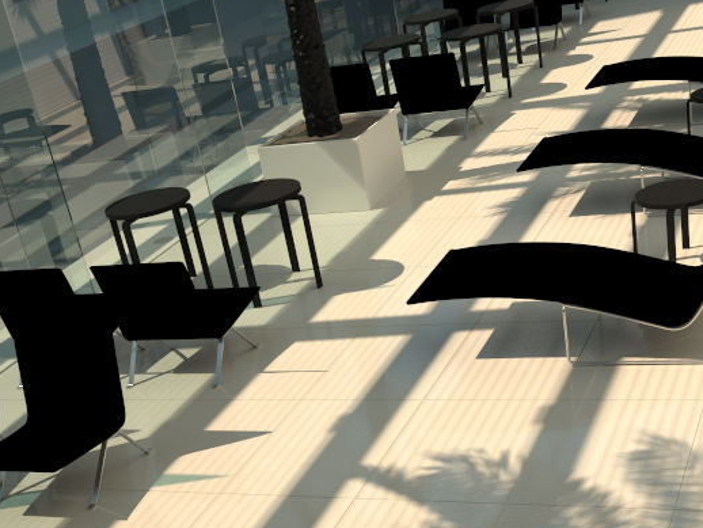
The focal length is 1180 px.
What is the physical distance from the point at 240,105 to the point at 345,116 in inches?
49.0

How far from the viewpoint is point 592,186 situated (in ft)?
34.3

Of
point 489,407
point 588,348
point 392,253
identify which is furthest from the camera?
point 392,253

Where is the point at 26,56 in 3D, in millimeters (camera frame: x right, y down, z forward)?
(-2447, -1517, 9478)

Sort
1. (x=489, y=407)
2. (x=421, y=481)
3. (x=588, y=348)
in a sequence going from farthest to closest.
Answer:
(x=588, y=348) → (x=489, y=407) → (x=421, y=481)

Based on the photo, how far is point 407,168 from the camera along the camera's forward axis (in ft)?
39.8

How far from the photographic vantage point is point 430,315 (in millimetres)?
8333

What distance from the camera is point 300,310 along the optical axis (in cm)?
892

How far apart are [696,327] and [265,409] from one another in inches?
107

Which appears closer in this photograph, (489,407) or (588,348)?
(489,407)

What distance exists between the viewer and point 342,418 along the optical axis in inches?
277

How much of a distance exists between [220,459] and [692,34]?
10.8m

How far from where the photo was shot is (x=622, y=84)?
45.2 ft

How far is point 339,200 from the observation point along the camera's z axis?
11.1m

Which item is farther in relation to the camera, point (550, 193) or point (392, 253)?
point (550, 193)

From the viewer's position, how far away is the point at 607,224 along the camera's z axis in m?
9.44

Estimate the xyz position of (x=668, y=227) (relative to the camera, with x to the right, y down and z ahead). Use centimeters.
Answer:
(209, -23, 800)

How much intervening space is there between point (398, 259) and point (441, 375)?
2.35 metres

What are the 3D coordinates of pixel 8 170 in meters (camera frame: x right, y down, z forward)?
(-2.50, -0.66, 9.01)

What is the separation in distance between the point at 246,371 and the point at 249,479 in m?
1.58

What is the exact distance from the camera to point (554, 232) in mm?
9498

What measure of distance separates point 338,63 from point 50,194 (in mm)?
5689

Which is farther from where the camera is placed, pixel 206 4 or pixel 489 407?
pixel 206 4
